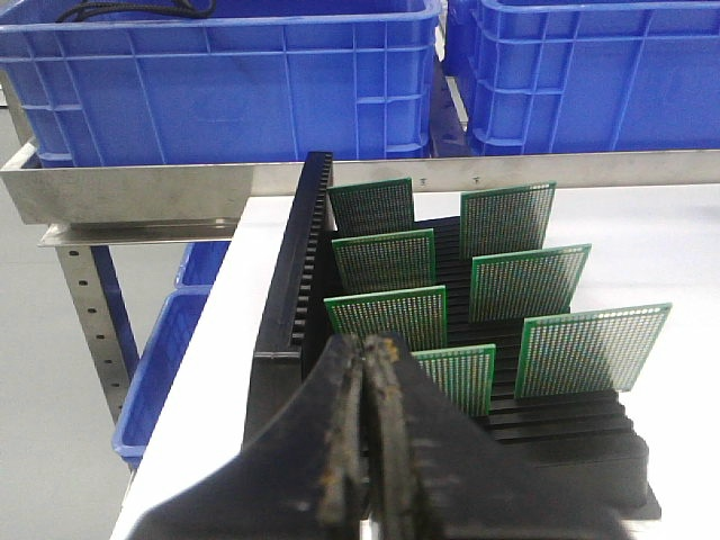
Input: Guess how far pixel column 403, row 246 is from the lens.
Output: 0.329 meters from the camera.
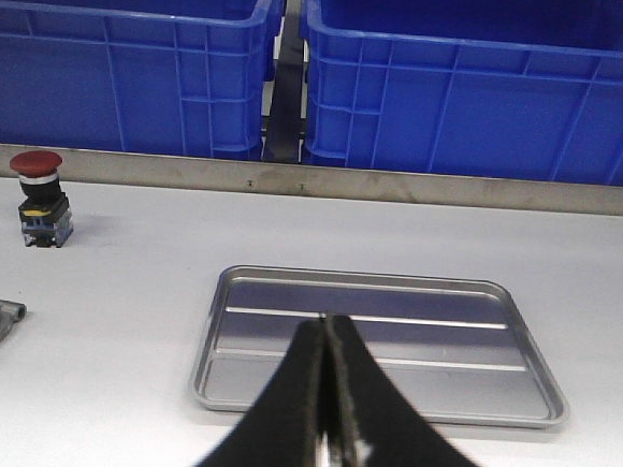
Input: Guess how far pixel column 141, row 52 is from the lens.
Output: 0.502 meters from the camera.
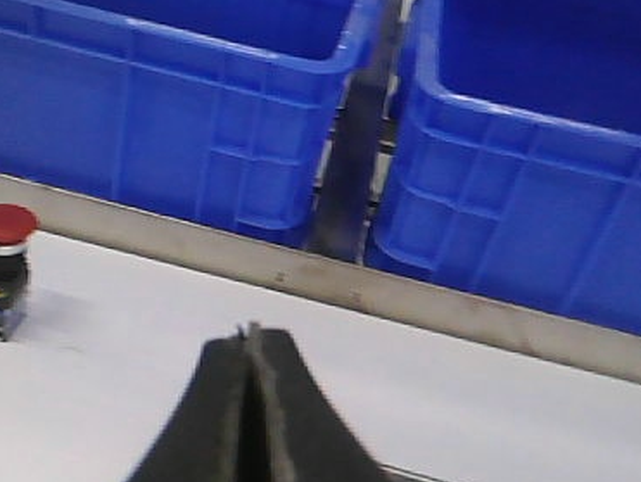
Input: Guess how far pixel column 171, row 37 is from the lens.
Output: 0.533 meters from the camera.
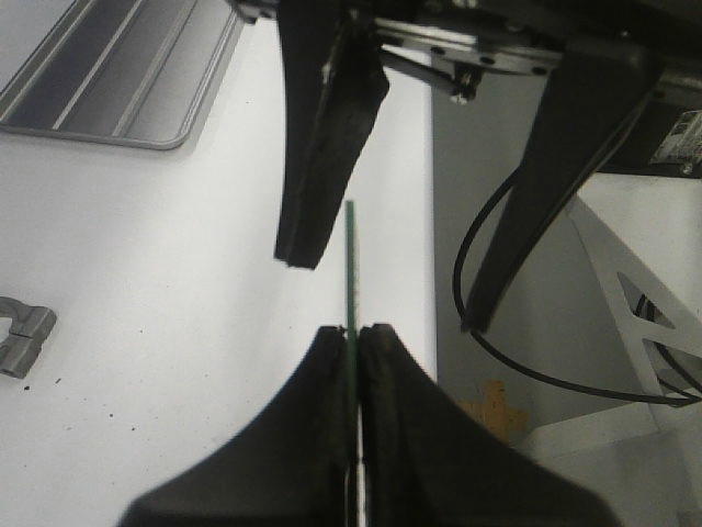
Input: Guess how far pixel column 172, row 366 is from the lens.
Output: 0.294 meters from the camera.
